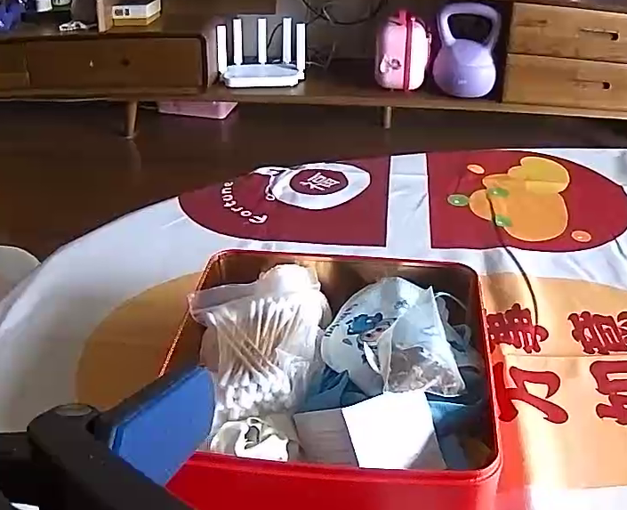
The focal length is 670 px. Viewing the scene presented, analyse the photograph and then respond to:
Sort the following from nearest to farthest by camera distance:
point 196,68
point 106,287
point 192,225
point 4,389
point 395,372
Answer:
point 395,372 < point 4,389 < point 106,287 < point 192,225 < point 196,68

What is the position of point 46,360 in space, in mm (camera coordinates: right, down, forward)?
(-197, 77, 456)

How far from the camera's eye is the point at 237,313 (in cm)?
39.3

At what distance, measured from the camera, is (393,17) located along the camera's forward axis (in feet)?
5.812

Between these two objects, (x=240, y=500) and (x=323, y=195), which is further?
(x=323, y=195)

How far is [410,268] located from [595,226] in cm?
25.4

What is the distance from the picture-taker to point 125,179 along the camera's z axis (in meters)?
1.774

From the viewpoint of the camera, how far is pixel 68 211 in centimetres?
164.7

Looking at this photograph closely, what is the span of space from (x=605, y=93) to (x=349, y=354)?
64.68 inches

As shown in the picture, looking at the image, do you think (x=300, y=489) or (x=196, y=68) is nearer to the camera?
(x=300, y=489)

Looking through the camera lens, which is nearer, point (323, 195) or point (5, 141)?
point (323, 195)

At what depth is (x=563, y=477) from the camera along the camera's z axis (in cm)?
35.5

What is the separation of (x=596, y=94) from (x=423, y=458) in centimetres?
168.1

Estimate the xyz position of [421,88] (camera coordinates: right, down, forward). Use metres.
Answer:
(0.302, -0.475, 1.849)

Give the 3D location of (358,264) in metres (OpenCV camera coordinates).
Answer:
(0.031, 0.007, 0.452)

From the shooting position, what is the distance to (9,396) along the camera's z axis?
422 mm

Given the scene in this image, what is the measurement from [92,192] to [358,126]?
823mm

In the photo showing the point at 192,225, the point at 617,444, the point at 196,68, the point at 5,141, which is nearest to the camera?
the point at 617,444

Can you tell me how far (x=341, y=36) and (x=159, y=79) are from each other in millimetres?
592

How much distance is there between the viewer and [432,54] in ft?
5.945

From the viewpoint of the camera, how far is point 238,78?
190.7 cm

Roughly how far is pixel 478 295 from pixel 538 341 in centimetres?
8.6

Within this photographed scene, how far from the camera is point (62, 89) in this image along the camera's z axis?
6.213 ft
